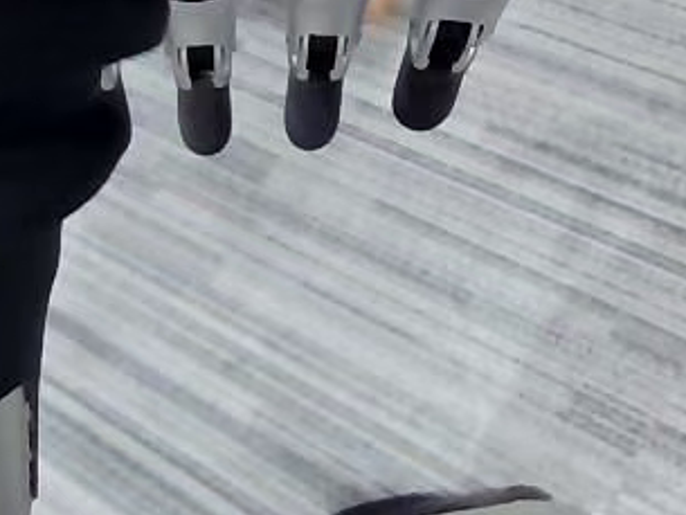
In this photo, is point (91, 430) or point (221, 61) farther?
point (91, 430)

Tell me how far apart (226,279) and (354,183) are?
0.143 metres

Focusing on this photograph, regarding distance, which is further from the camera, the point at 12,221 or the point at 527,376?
the point at 527,376

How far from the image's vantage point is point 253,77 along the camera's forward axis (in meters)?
0.654

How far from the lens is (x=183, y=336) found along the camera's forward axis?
60.3 centimetres

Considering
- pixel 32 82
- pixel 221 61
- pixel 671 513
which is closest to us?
pixel 32 82

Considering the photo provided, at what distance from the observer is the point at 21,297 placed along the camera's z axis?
65mm

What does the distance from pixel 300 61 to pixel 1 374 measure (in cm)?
13.8

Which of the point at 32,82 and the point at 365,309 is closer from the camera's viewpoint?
the point at 32,82

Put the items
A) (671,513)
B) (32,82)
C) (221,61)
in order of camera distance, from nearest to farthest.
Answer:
(32,82) → (221,61) → (671,513)

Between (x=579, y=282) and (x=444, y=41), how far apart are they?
1.539ft

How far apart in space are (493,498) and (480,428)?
0.053 metres

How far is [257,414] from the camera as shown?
0.581 metres

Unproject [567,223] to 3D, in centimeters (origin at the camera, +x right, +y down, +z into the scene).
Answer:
(17.7, -2.6, 59.5)

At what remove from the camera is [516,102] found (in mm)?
621

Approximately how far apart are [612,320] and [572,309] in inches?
1.16

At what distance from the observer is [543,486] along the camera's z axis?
0.551 meters

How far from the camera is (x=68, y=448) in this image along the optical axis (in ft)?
1.920

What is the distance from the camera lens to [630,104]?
612 millimetres

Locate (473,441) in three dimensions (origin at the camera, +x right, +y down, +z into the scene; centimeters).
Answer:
(10.1, 14.7, 56.2)

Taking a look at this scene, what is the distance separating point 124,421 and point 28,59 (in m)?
0.590

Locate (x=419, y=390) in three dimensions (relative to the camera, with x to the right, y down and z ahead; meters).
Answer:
(0.061, 0.110, 0.575)

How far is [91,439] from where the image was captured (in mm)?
586
